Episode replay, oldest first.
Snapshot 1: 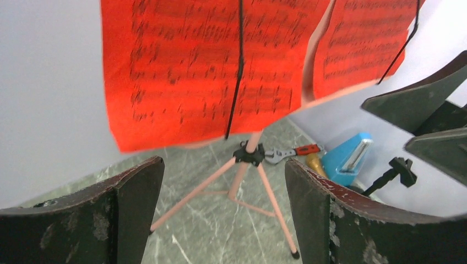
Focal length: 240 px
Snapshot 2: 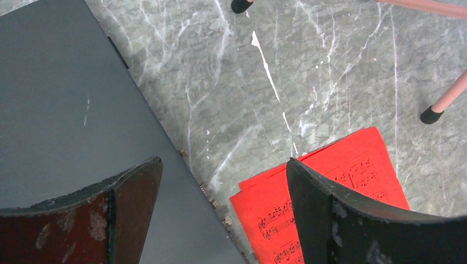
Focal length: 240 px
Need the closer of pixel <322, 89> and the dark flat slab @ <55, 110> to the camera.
The dark flat slab @ <55, 110>

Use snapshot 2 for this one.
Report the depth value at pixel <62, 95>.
Roughly 0.228 m

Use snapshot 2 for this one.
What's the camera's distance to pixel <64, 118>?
Roughly 0.227 m

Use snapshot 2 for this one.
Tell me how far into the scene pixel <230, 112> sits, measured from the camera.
Roughly 0.299 m

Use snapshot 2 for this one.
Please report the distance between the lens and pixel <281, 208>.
Roughly 0.296 m

